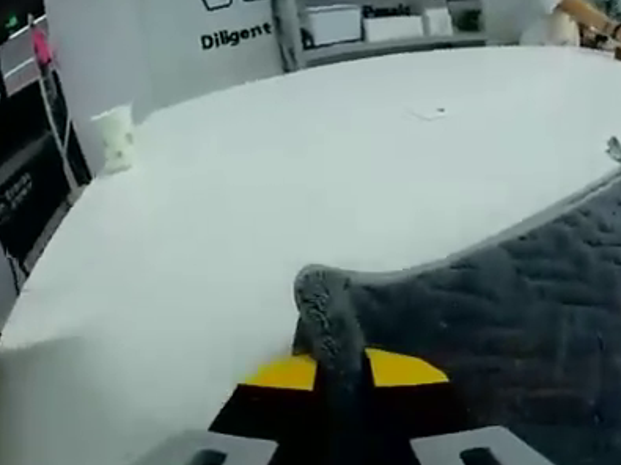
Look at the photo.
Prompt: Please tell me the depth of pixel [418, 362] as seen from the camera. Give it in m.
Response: 0.09

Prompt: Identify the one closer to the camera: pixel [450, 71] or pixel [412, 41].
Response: pixel [450, 71]

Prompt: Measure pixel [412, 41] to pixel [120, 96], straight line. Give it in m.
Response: 2.14

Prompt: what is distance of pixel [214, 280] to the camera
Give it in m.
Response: 0.19

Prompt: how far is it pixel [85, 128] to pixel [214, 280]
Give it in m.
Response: 2.48

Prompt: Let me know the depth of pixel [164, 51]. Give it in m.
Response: 1.99

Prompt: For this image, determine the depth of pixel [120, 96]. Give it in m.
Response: 1.97

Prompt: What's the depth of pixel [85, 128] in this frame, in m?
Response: 1.94

